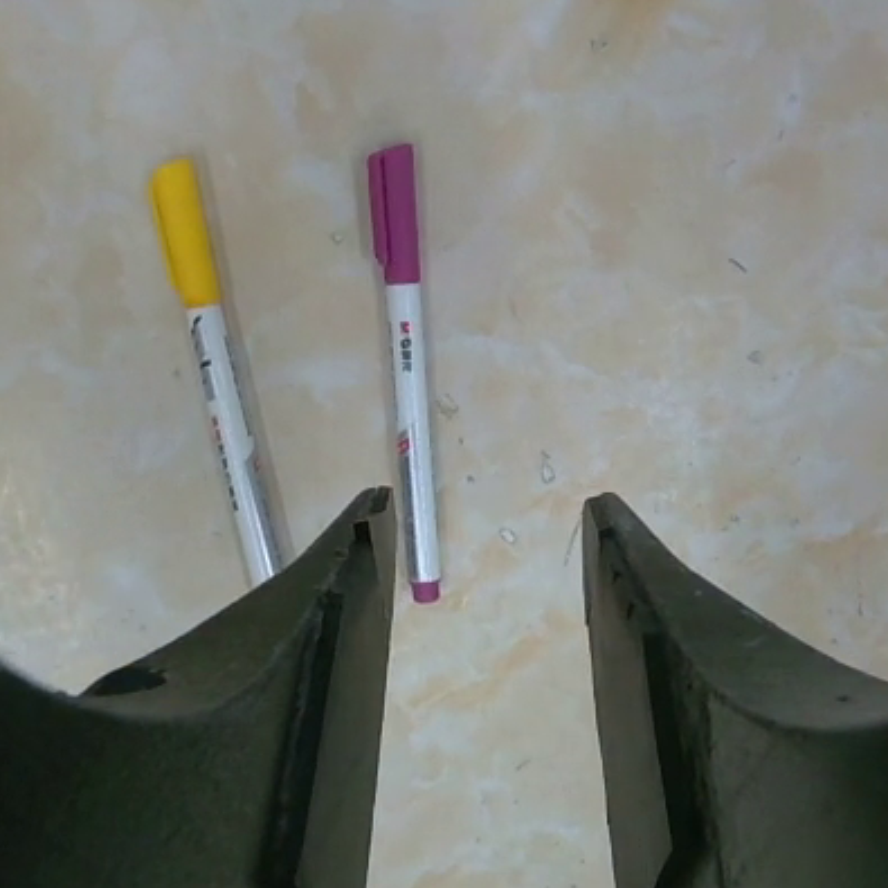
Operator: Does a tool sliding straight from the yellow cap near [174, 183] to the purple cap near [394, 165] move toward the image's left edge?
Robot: No
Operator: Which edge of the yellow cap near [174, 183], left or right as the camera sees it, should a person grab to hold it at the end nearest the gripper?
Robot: Right
